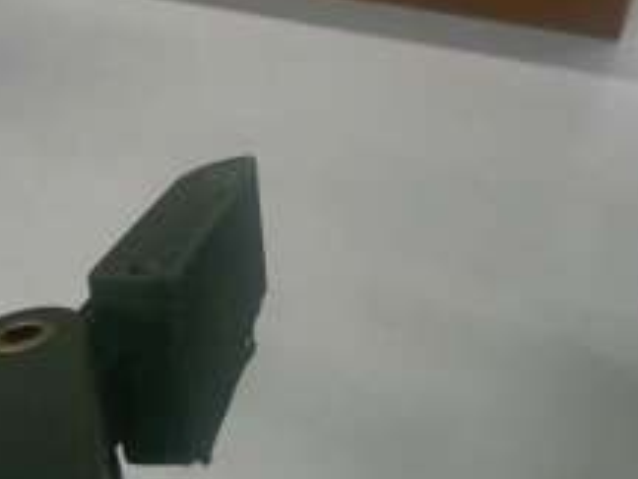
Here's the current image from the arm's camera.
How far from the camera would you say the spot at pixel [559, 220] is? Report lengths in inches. 5.1 inches
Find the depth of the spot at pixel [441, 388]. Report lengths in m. 0.119 meters
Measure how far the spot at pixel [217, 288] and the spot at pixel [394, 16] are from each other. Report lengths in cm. 11.8 centimeters
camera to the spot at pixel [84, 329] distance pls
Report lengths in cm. 6.9 centimeters
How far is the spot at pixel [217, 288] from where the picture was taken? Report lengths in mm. 80 millimeters
